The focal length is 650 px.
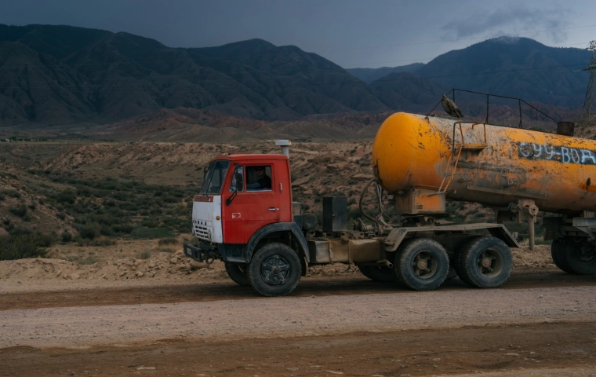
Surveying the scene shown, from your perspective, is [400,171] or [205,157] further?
[205,157]

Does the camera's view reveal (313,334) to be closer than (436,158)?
Yes

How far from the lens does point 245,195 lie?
11.9 m

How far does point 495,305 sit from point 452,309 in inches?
33.3

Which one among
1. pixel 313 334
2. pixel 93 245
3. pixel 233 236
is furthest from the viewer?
pixel 93 245

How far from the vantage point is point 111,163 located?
240 feet

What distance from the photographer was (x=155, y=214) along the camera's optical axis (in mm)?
36250

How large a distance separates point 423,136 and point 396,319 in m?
4.04

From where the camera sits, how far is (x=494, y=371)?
7.65m

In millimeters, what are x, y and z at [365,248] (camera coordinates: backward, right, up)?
(-12820, 1328, -1175)

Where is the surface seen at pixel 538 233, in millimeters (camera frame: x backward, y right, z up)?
(-23609, 8669, -1626)

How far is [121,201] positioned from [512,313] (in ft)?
109

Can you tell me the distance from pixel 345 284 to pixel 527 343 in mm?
5569

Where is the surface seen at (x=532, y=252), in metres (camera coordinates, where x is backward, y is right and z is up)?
(-17.83, 6.40, -1.74)

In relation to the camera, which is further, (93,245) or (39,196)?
(39,196)

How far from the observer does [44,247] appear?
23328 mm

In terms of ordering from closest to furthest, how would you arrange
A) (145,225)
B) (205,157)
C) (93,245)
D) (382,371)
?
(382,371) → (93,245) → (145,225) → (205,157)

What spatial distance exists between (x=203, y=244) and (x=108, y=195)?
30562 millimetres

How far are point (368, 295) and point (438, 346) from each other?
3627 mm

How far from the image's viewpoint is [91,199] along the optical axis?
125 feet

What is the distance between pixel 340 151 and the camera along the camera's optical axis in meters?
53.3

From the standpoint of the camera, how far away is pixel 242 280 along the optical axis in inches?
535

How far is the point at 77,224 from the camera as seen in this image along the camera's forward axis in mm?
30078
